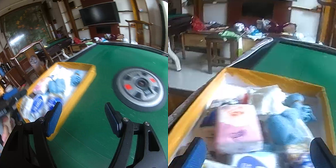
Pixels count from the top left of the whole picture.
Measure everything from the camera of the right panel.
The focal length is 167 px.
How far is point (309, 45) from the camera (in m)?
0.701
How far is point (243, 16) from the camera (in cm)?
244.7
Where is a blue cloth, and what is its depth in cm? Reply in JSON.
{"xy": [286, 126], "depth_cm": 20.8}
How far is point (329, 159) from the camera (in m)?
0.083
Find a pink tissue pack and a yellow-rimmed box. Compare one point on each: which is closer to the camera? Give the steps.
Pink tissue pack: pixel (238, 128), depth ~ 19.3 cm
Yellow-rimmed box: pixel (328, 112), depth ~ 27.2 cm
Comparison: 19.3 < 27.2
Closer: pink tissue pack
